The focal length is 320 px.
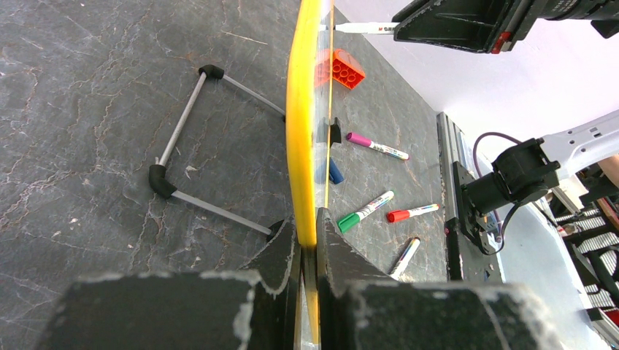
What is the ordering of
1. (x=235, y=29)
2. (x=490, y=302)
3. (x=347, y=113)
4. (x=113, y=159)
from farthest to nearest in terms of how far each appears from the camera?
(x=347, y=113) > (x=235, y=29) > (x=113, y=159) > (x=490, y=302)

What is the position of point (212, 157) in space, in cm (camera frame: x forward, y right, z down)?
(26.5, -8.5, -1.6)

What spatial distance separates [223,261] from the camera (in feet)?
0.74

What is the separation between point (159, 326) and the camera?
3.1 cm

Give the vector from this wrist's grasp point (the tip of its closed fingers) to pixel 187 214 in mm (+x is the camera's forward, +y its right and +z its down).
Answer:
(76, -89, 9)

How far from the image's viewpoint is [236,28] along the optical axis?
386 millimetres

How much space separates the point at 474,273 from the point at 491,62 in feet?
1.64

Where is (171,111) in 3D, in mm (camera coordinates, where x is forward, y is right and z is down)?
(261, -119, -54)

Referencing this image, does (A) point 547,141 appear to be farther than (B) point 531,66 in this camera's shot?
No

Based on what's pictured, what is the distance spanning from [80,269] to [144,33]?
215mm

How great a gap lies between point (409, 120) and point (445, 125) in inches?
7.41

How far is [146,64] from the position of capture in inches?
10.57

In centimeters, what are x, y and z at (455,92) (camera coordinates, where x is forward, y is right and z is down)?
(77.4, 34.7, -20.8)

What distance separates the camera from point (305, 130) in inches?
3.03

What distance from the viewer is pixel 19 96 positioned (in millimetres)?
193

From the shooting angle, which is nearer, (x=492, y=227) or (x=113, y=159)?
(x=113, y=159)

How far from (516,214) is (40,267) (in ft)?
2.93

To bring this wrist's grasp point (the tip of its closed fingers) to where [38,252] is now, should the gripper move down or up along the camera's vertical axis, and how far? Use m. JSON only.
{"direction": "down", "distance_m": 0.021}

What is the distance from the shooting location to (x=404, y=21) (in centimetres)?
27.1

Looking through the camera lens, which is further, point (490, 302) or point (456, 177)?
point (456, 177)

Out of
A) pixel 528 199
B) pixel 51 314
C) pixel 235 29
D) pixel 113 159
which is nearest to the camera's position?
pixel 51 314

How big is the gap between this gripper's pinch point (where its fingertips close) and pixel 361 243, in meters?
0.20

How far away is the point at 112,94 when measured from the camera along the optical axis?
0.23 m

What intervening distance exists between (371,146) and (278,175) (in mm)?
189

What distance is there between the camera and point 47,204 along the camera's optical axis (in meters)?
0.17

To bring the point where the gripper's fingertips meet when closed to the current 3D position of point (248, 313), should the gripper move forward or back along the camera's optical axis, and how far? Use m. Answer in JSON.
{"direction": "back", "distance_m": 0.118}

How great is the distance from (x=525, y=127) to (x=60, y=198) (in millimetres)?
931
